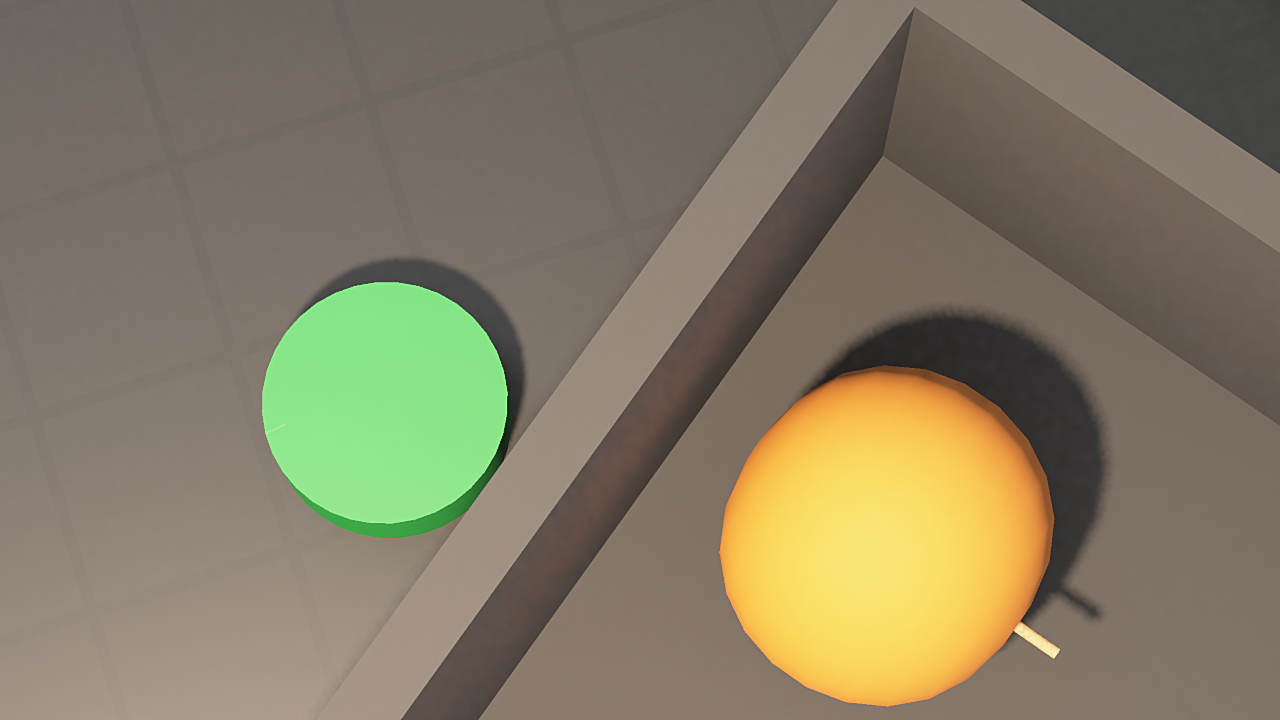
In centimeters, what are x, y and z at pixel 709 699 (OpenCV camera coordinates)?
(1.5, 7.4, 83.0)

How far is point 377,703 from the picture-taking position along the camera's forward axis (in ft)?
2.34

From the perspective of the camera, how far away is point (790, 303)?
0.85m

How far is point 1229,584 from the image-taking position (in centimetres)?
83.4

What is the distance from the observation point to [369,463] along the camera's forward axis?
0.82 m

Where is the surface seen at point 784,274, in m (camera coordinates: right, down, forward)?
(0.031, -0.019, 0.825)

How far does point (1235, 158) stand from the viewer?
73.2cm

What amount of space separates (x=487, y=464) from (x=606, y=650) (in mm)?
49

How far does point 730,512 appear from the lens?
792 mm

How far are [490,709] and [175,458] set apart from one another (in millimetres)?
90

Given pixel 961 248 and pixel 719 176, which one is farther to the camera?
pixel 961 248

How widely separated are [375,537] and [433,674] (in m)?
0.13

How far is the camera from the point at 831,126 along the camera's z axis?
738 mm

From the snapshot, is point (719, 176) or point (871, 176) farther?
point (871, 176)

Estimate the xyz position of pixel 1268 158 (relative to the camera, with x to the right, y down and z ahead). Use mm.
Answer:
(141, -45, 856)

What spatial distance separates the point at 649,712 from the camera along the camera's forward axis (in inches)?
32.66

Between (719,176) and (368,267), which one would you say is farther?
(368,267)

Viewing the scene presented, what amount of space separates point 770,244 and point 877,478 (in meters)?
0.05

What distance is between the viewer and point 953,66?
0.76 metres

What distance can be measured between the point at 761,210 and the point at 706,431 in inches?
4.70

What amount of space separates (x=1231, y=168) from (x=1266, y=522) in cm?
13.0
